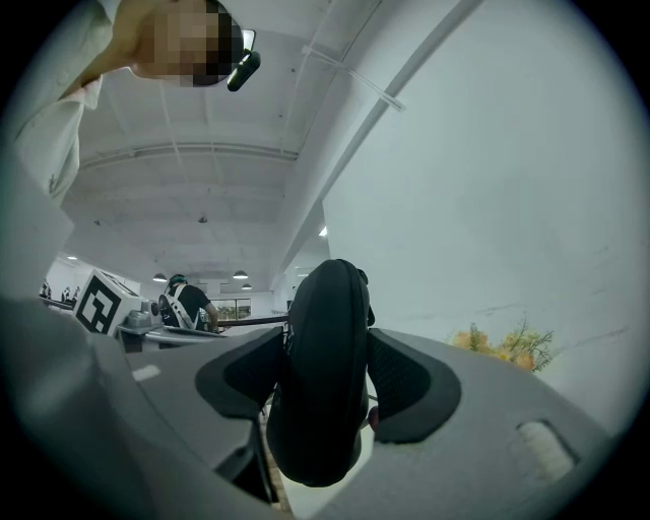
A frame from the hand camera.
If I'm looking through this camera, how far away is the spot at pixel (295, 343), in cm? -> 9.0 centimetres
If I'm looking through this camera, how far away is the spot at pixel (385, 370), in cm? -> 8.0 centimetres
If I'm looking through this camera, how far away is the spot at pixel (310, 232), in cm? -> 213.2 centimetres
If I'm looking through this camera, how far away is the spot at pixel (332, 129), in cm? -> 115.2 centimetres
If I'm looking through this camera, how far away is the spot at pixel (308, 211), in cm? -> 168.2 centimetres
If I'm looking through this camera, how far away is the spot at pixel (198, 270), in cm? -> 529.6 centimetres
